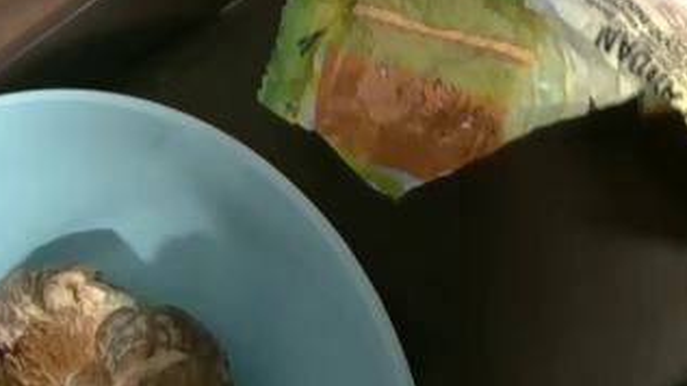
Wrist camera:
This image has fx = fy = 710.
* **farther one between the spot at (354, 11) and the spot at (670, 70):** the spot at (354, 11)
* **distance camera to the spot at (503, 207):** 13.7 cm
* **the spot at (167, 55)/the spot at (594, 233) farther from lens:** the spot at (167, 55)
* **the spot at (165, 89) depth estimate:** 16.3 cm
